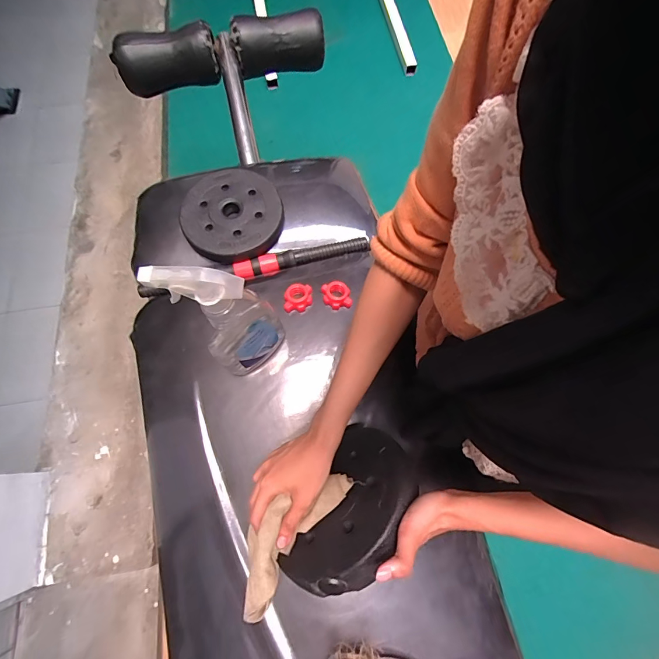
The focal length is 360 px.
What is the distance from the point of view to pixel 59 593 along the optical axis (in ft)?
3.198

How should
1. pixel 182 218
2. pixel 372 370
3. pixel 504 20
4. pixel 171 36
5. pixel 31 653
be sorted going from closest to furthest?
pixel 504 20 → pixel 372 370 → pixel 182 218 → pixel 171 36 → pixel 31 653

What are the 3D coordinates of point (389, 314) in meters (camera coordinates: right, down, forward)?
(0.059, -0.015, 0.354)

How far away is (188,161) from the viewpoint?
1.367 m

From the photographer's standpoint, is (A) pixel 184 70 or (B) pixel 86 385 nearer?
(A) pixel 184 70

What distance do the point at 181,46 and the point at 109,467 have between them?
3.663 ft

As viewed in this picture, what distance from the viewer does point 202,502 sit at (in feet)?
1.659

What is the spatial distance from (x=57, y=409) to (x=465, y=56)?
1327 millimetres

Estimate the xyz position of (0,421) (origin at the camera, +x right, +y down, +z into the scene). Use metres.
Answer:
(-1.207, 0.337, 1.325)

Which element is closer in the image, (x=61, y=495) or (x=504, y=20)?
(x=504, y=20)

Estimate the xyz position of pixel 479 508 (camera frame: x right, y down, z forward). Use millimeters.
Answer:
(137, 164, 331)

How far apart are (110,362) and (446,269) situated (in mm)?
1179

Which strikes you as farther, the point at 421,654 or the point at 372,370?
the point at 421,654

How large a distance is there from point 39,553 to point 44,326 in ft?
2.768

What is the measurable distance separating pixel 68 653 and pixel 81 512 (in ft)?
1.101

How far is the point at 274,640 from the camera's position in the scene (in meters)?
0.441

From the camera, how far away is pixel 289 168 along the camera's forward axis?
75.3 centimetres

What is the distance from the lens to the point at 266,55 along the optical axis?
894 millimetres

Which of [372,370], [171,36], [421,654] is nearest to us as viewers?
[372,370]

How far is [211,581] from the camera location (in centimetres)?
47.0

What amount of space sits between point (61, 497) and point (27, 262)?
129.8 centimetres

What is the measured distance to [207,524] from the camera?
1.629 feet

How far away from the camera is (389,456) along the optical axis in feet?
1.300
